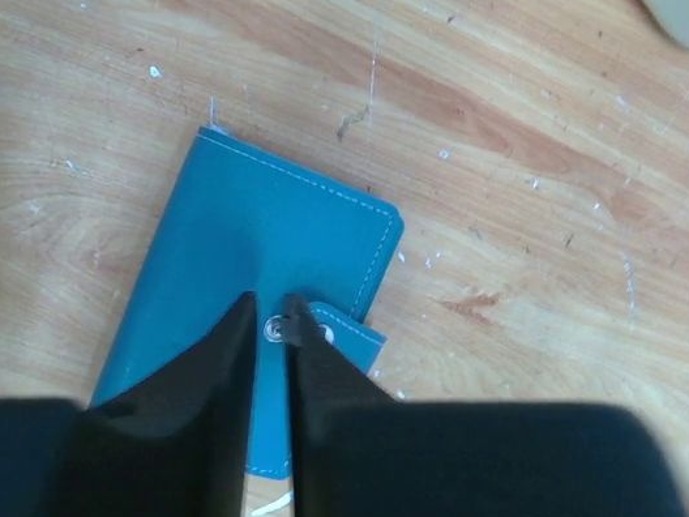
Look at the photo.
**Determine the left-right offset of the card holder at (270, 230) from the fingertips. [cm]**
0.2 cm left

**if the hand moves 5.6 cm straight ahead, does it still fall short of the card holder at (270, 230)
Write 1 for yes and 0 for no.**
0

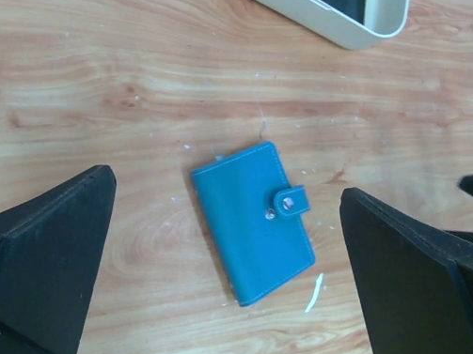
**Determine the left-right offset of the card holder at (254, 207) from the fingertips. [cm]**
2.2 cm right

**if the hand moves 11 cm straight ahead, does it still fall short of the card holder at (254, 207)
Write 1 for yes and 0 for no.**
0

